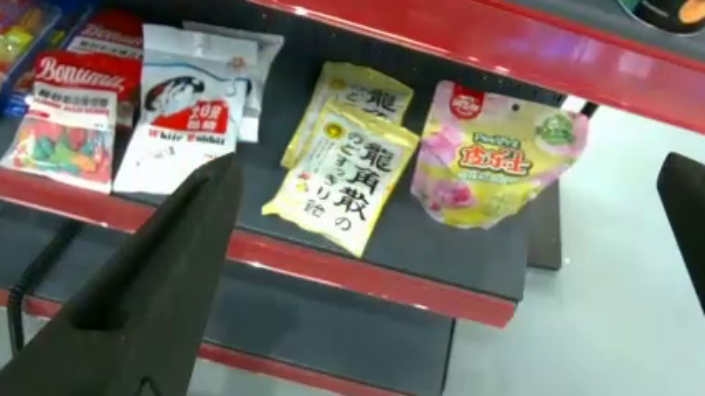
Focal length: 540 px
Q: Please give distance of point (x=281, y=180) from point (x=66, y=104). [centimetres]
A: 27
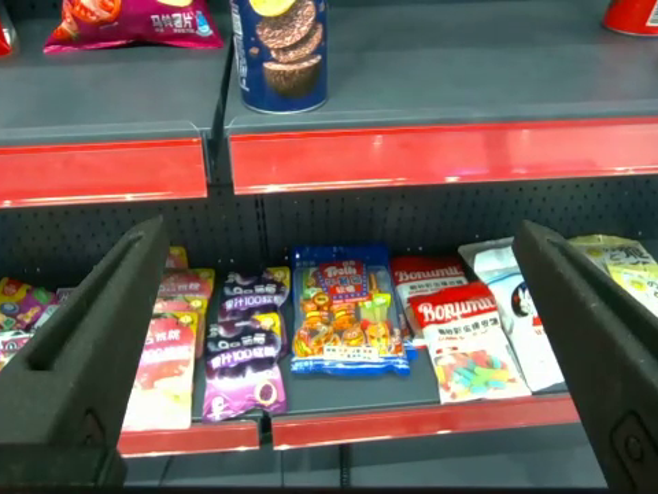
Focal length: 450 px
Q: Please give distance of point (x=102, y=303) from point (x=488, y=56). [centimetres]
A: 41
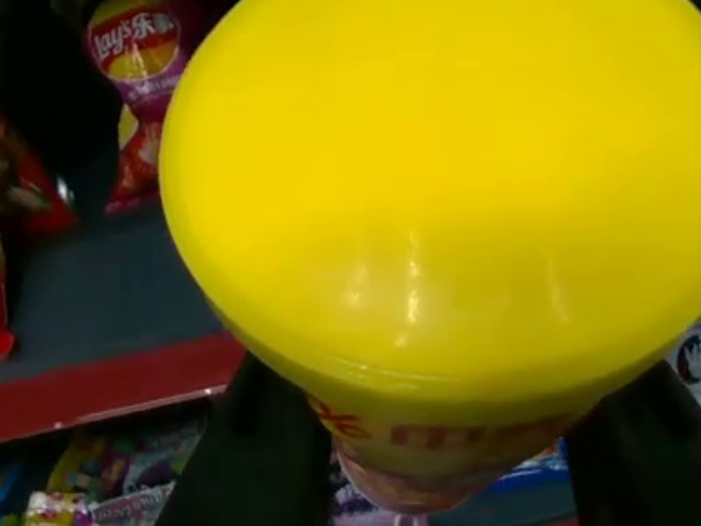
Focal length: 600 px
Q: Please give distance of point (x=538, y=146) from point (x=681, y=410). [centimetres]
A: 4
